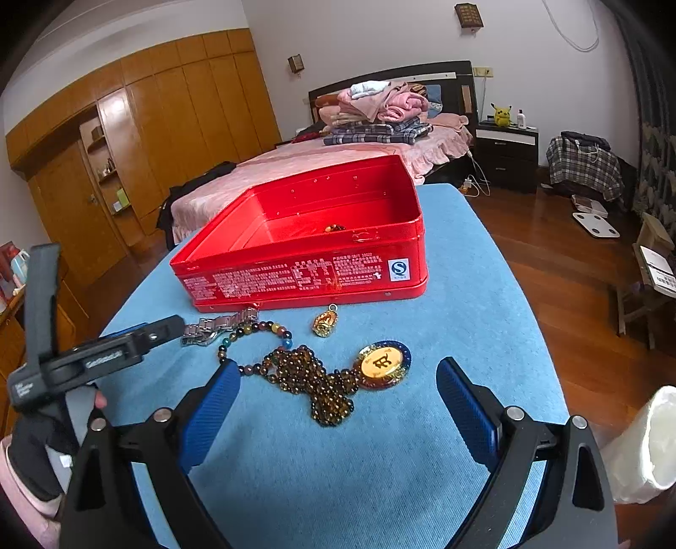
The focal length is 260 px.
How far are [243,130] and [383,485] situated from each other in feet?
12.532

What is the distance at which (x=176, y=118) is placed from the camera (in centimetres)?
217.4

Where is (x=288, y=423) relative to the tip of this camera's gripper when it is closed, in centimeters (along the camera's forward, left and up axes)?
(1.6, 3.2, -4.8)

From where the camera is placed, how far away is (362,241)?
0.178 metres

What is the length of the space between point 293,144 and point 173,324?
239.7cm

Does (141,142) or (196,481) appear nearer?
(196,481)

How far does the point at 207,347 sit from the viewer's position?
0.716 ft

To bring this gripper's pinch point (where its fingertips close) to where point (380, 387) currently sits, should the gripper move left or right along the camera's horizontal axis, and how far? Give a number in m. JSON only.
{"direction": "right", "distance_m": 0.025}

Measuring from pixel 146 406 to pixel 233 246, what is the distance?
0.786 ft

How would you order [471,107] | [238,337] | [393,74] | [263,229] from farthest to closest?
1. [393,74]
2. [471,107]
3. [263,229]
4. [238,337]

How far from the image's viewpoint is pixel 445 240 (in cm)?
26.0

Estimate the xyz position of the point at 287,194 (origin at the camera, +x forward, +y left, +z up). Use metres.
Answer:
(0.392, 0.081, 0.150)

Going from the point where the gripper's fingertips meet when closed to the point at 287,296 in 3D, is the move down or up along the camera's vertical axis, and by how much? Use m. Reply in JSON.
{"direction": "up", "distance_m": 0.029}

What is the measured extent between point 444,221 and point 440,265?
0.315 ft

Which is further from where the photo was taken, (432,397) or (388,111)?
(388,111)

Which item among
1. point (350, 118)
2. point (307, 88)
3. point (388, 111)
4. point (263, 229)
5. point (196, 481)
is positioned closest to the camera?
point (196, 481)

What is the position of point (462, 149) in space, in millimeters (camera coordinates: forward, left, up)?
(1500, -885, 982)

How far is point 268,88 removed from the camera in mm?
2828

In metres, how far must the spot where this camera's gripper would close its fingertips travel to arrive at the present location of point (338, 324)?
0.074

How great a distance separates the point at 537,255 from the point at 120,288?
320.7 cm

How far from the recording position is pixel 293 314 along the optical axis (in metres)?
0.224

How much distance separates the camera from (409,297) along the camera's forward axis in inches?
8.05

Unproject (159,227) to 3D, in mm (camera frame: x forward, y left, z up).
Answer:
(1610, 1362, 462)

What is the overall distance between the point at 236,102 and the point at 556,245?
376.7cm

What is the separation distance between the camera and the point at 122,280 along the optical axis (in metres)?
2.035

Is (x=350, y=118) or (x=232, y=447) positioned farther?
(x=350, y=118)

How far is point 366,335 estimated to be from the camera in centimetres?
18.8
